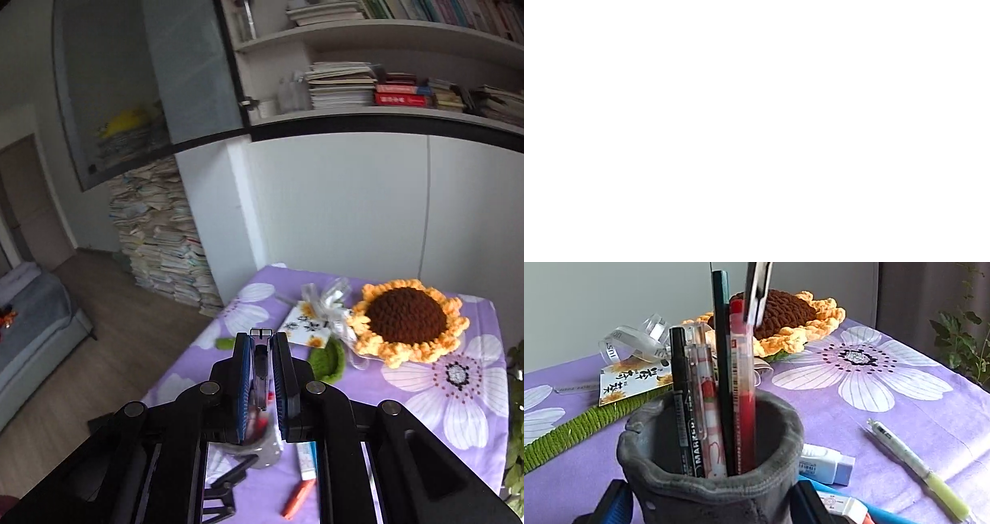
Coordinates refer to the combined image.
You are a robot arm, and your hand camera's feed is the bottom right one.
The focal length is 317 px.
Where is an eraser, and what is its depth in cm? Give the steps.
Pixel: (827, 465)
Endpoints: (820, 483), (830, 448)
Size in pixels = sqrt((830 - 820)^2 + (483 - 448)^2) = 36 px
Actual size: about 2.5 cm
Distance = focal length * actual size / size in pixels = 317 * 2.5 / 36 = 22.0 cm
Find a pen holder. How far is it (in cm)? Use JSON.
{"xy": [714, 513], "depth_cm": 9.8}
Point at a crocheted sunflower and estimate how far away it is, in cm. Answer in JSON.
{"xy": [796, 317], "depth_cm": 34.9}
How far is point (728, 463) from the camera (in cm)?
13.0
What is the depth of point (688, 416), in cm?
12.6
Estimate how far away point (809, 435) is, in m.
0.267
